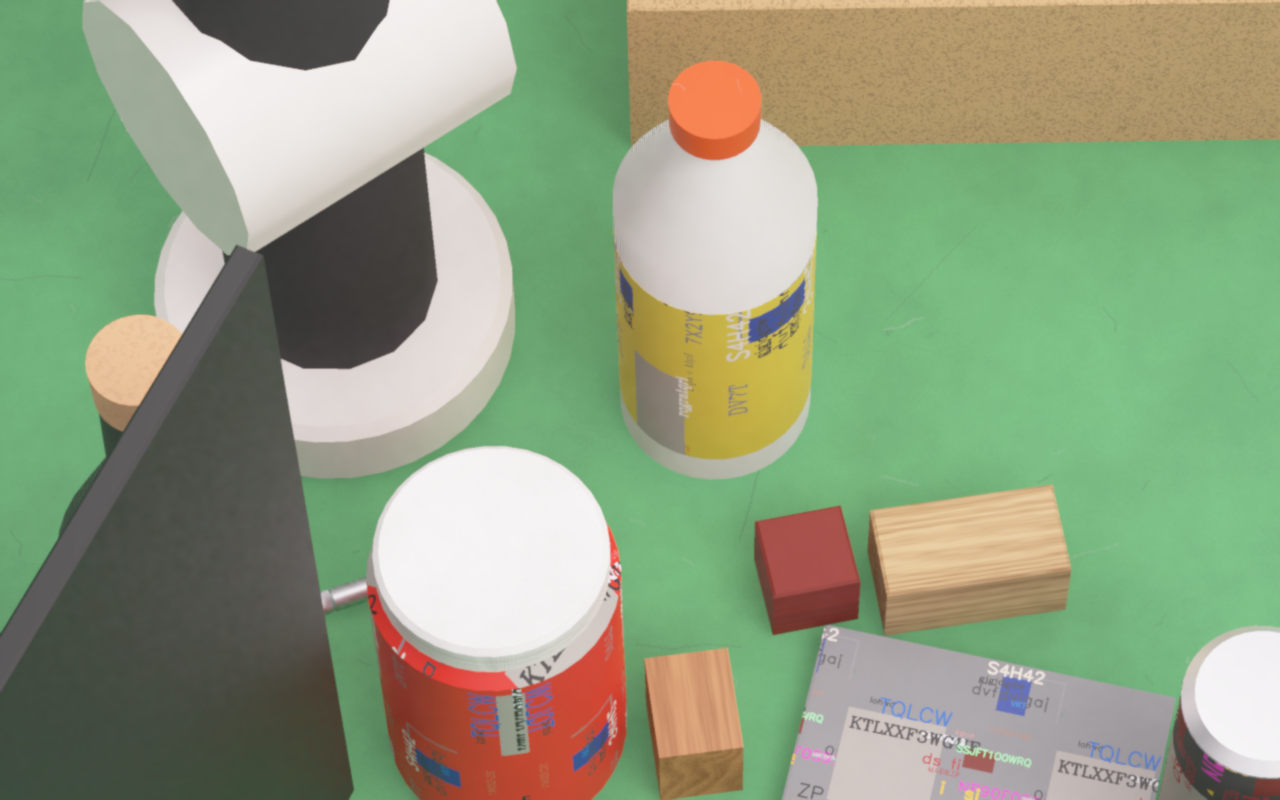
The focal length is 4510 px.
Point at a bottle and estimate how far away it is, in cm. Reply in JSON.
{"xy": [715, 280], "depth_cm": 149.4}
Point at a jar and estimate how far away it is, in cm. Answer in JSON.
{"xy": [499, 630], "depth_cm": 143.1}
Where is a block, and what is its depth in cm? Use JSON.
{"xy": [694, 724], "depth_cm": 152.8}
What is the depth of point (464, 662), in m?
1.435
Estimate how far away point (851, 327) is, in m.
1.643
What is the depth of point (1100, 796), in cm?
153.9
